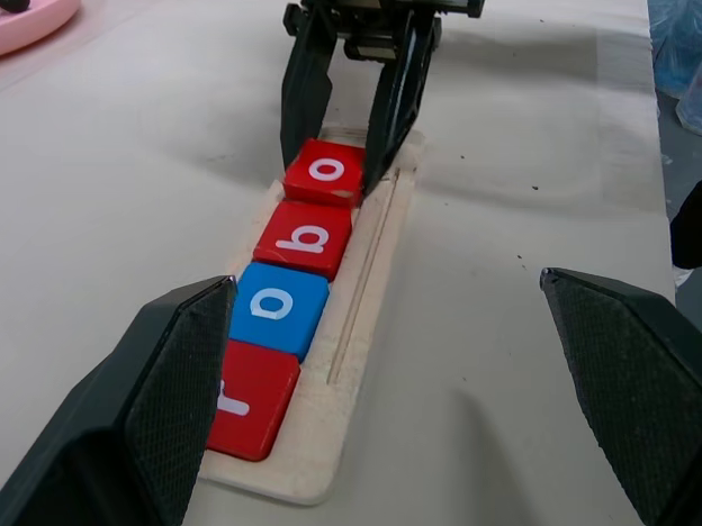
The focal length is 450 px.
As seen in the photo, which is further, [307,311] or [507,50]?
[507,50]

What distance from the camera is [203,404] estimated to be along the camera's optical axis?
8.1 centimetres

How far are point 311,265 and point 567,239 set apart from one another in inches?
4.00

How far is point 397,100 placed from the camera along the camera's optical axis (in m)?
0.173

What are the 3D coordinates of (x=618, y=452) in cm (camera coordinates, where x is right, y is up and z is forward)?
(4.7, -3.3, 7.7)

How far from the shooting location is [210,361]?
8.6 centimetres

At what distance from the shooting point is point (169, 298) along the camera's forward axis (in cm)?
8.1

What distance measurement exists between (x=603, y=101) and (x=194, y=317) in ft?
0.833

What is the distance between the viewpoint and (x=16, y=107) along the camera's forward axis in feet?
0.836

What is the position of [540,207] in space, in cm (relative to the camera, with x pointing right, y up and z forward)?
(8.0, 2.4, 18.6)

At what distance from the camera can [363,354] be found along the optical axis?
14.0cm

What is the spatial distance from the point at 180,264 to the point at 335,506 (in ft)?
0.353

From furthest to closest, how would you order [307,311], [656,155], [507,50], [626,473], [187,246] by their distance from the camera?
[507,50] > [656,155] > [187,246] > [307,311] > [626,473]

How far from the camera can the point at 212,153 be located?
220 mm

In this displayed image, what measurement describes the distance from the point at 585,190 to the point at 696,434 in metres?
0.155

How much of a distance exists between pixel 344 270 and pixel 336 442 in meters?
0.061

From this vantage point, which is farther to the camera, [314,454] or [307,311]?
[307,311]

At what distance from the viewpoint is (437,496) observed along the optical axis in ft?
0.378

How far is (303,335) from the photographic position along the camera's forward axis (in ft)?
0.458

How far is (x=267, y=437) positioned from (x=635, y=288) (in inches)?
3.75

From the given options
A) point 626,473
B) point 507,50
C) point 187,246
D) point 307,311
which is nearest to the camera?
point 626,473

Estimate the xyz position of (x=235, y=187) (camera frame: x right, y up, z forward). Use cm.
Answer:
(-5.3, 3.5, 20.3)

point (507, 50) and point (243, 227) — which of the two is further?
point (507, 50)
